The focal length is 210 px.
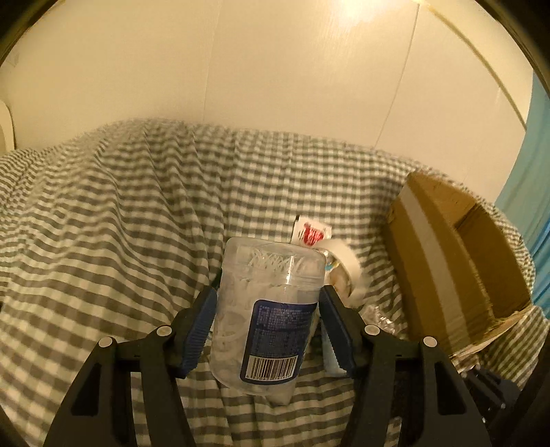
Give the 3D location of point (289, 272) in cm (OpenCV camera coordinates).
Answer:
(1.1, 1.8, 9.9)

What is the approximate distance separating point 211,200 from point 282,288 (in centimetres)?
21.6

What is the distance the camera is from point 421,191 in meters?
0.243

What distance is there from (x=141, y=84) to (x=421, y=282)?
1.985ft

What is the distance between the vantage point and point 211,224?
0.271 meters

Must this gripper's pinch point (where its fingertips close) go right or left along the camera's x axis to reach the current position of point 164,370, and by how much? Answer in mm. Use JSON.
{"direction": "left", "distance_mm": 34}

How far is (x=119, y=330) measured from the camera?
0.371ft

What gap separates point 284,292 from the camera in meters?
0.096

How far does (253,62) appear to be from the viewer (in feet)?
0.969

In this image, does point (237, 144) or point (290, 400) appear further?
point (237, 144)

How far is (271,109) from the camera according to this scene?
365 mm

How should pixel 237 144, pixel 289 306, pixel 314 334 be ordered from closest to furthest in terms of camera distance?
pixel 289 306
pixel 314 334
pixel 237 144

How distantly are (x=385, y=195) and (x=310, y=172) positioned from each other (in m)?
0.154

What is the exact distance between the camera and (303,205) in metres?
0.326

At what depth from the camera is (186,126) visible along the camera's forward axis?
322 mm

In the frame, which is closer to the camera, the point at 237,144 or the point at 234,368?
the point at 234,368

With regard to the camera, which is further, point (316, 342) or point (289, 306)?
point (316, 342)

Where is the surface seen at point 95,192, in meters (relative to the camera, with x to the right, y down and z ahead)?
(-0.211, -0.052, 0.193)

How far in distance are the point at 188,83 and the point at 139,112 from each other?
0.131 metres

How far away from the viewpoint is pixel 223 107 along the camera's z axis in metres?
0.359

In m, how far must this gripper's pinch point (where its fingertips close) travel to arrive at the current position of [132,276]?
0.121

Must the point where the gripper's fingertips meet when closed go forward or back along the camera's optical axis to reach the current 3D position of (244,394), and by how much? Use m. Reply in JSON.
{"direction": "forward", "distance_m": 0.020}

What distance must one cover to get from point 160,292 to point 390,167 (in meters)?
0.430

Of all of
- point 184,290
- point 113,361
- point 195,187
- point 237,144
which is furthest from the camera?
point 237,144

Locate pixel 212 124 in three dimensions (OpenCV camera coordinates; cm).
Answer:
(-11.1, -22.6, 38.0)

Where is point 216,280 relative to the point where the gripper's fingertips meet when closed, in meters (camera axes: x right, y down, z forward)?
(-0.059, 0.019, 0.110)

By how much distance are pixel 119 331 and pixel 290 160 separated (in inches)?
12.91
